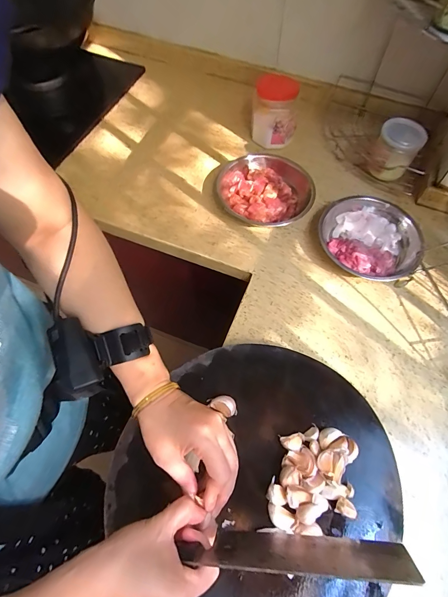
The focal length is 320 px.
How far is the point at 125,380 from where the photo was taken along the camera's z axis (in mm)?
327

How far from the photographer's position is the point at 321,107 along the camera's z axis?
0.862 metres

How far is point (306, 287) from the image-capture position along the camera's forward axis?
58.6cm

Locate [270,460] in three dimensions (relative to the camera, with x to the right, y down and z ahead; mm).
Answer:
(62, 214, 407)

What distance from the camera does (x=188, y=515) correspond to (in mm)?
283

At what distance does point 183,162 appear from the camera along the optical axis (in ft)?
2.431

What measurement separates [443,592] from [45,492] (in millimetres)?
497

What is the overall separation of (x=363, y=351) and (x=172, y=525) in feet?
1.294

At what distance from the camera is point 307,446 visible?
0.412 metres

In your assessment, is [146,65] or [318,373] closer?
[318,373]

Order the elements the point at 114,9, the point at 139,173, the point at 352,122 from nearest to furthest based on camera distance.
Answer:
the point at 139,173 → the point at 352,122 → the point at 114,9

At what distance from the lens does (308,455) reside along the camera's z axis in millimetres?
402

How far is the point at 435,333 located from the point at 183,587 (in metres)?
0.532

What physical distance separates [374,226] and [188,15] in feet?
3.582

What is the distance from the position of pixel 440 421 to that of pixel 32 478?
1.800 ft

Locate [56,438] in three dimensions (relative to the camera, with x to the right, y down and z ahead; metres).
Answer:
(-0.179, 0.151, 0.346)

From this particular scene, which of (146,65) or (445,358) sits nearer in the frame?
(445,358)

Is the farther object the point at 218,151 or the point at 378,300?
the point at 218,151

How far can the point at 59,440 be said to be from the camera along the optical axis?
0.352 m

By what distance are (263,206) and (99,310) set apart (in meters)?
0.415

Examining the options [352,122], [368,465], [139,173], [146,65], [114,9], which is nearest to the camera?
[368,465]

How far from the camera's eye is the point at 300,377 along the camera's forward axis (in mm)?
452

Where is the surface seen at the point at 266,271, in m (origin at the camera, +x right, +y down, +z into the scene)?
(0.082, -0.049, 0.601)
